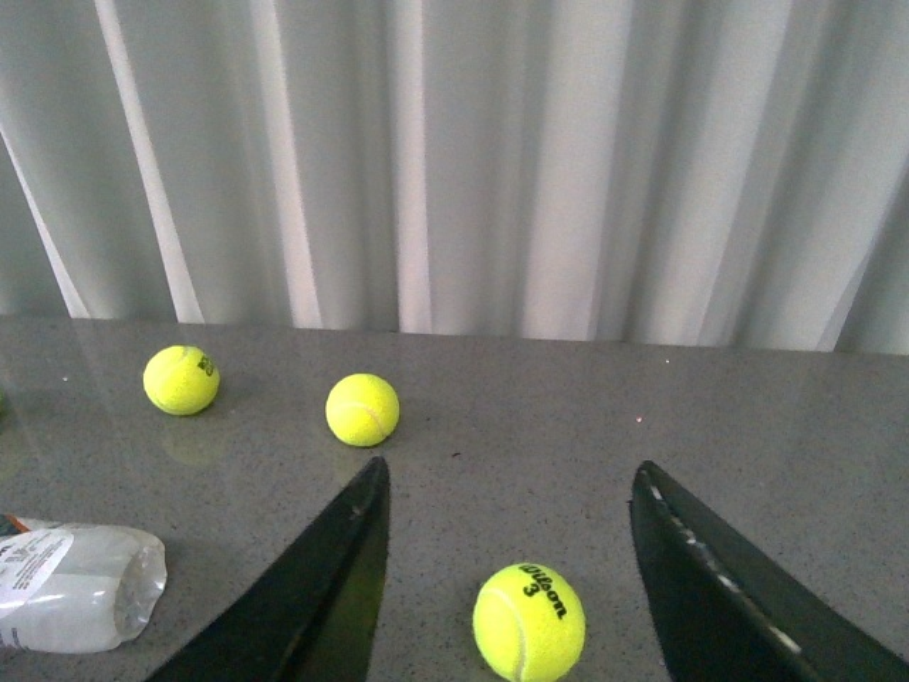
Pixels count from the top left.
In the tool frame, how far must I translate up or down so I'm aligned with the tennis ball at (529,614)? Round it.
The gripper should go 22 centimetres down.
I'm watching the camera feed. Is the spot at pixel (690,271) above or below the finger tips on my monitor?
The spot at pixel (690,271) appears above the finger tips in the photo.
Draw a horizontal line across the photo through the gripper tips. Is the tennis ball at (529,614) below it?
Yes.
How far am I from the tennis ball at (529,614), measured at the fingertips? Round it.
26 centimetres away.
